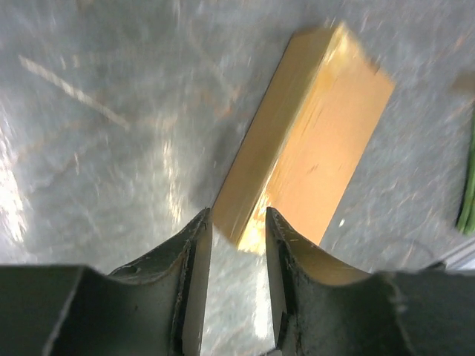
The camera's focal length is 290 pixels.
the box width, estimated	4.0 inches.
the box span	7.1 inches.
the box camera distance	8.8 inches.
